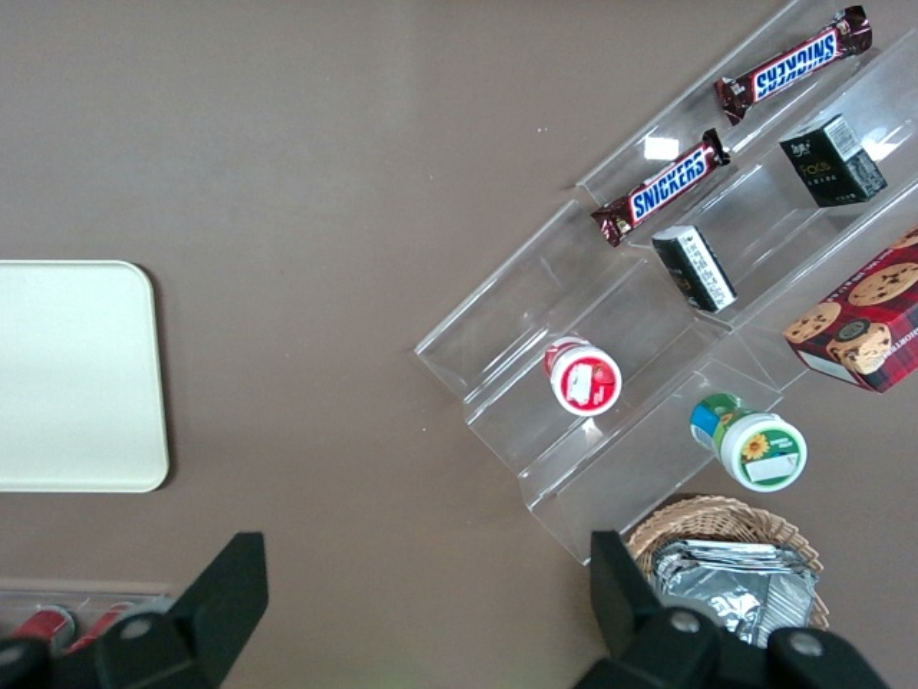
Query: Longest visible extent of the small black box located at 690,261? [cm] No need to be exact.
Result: In the real world, the longest dimension of the small black box located at 690,261 is about 8 cm.
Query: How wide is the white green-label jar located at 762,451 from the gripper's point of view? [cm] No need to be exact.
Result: Width-wise, the white green-label jar located at 762,451 comes in at 5 cm.
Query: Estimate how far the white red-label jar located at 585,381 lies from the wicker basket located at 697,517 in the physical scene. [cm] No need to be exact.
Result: From the wicker basket located at 697,517 to the white red-label jar located at 585,381 it is 30 cm.
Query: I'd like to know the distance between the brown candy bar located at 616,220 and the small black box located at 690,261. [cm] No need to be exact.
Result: The small black box located at 690,261 lies at a distance from the brown candy bar located at 616,220 of about 11 cm.
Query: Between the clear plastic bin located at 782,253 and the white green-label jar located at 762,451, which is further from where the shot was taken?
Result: In terms of distance to the camera, between the white green-label jar located at 762,451 and the clear plastic bin located at 782,253 the larger belongs to the clear plastic bin.
